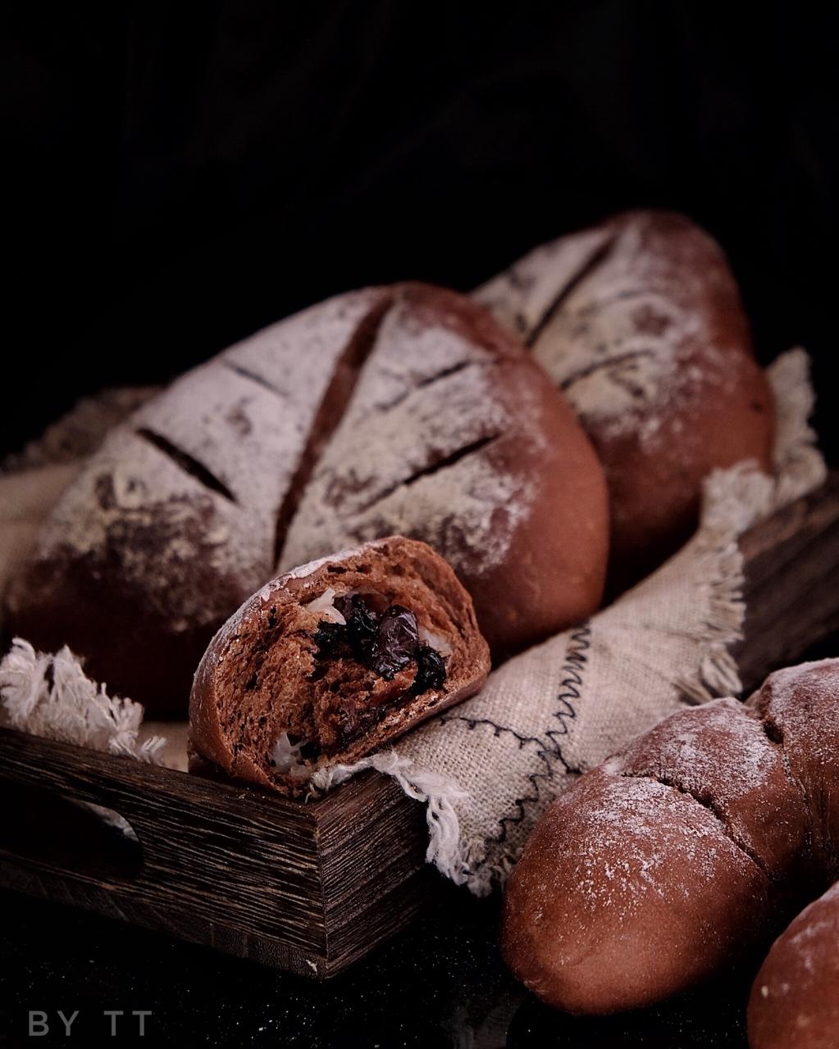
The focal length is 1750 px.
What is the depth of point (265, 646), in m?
0.40
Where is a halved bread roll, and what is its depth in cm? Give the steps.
Pixel: (333, 665)
Edge pixels: (190, 747), (463, 590)
Span in the image = √((463 - 190)² + (747 - 590)²) = 315 px
Physical span ≈ 7.3 cm
Distance = focal length · physical span / span in the image = 1750 · 7.3 / 315 = 40.6 cm
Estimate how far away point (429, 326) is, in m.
0.53
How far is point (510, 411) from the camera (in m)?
0.49
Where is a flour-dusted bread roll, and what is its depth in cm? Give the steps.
Pixel: (322, 486)
Edge pixels: (15, 578), (574, 419)
Span in the image = √((574 - 15)² + (578 - 419)²) = 581 px
Physical span ≈ 16.6 cm
Distance = focal length · physical span / span in the image = 1750 · 16.6 / 581 = 50.0 cm
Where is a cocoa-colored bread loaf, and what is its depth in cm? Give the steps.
Pixel: (646, 365)
Edge pixels: (599, 227), (690, 532)
Span in the image = √((690 - 599)² + (532 - 227)²) = 318 px
Physical span ≈ 9.9 cm
Distance = focal length · physical span / span in the image = 1750 · 9.9 / 318 = 54.5 cm
